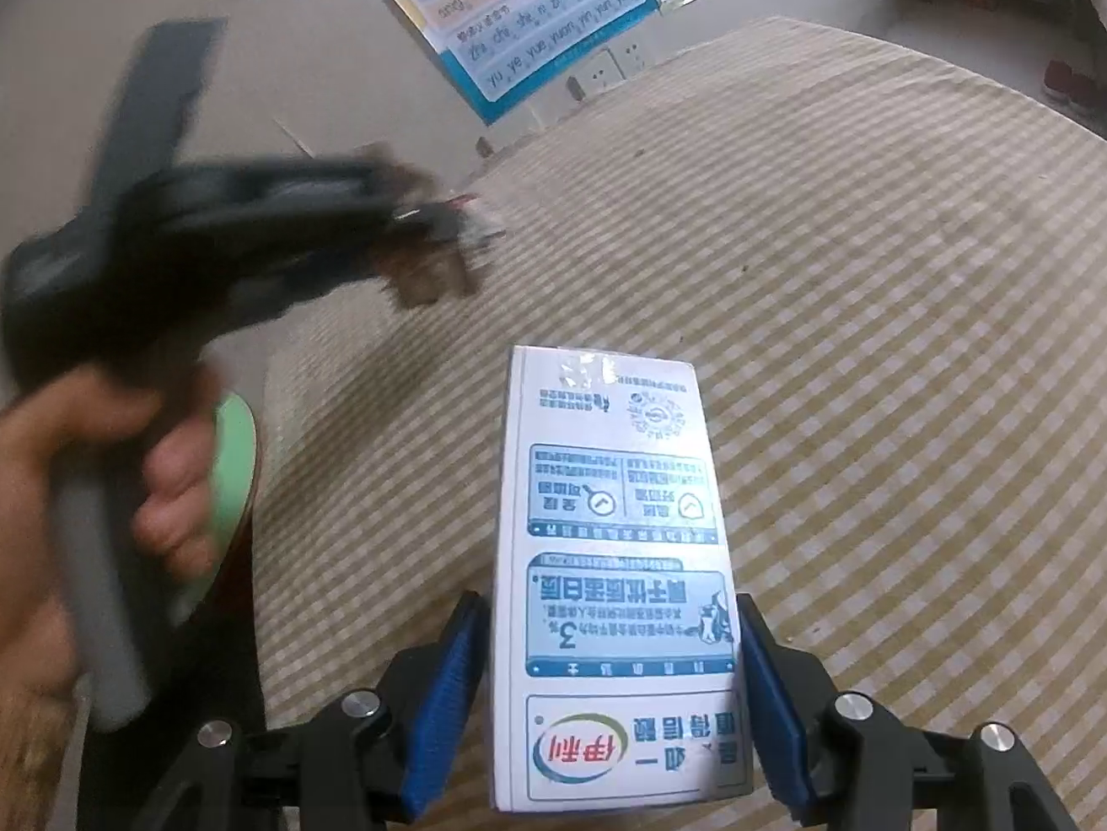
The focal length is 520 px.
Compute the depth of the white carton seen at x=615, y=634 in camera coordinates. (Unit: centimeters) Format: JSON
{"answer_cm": 9.8}

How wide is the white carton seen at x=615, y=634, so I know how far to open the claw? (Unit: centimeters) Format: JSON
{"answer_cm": 4.9}

